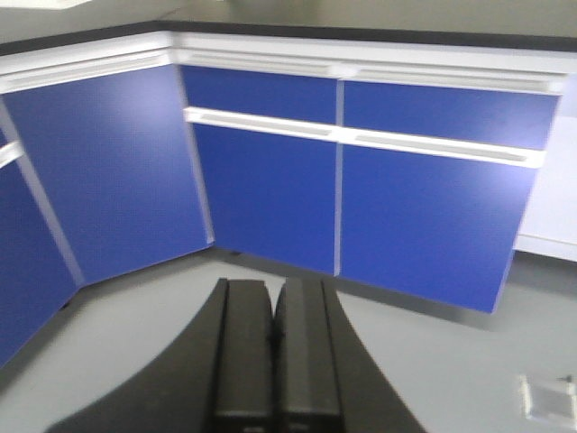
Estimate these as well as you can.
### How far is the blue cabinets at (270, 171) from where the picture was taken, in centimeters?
107.7

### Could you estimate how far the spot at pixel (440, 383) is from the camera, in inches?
41.6

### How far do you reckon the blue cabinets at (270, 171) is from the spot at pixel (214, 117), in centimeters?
18.5

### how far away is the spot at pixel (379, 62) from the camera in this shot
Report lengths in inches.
32.0

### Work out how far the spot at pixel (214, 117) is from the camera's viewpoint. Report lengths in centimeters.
104.8

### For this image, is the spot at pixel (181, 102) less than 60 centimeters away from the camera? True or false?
False.

